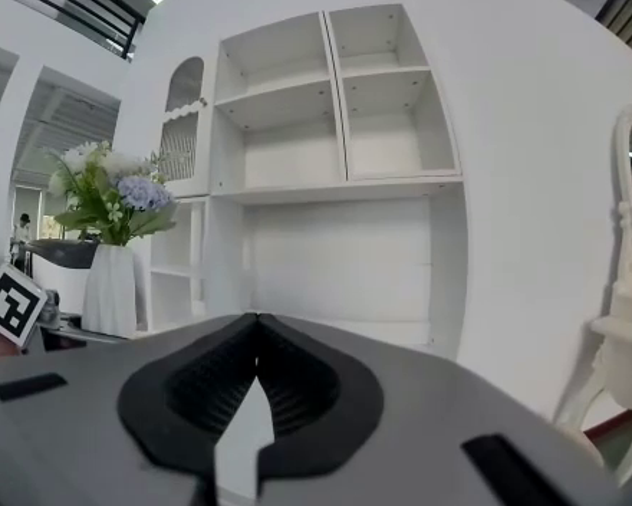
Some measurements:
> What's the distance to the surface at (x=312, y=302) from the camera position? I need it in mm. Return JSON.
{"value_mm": 481}
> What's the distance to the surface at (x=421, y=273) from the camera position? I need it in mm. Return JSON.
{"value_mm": 446}
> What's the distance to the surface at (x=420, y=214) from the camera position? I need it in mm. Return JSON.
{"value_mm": 438}
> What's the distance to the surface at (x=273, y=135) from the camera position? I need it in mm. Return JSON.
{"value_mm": 458}
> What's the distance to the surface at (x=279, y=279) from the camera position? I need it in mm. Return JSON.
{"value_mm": 493}
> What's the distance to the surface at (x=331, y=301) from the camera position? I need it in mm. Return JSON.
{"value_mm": 474}
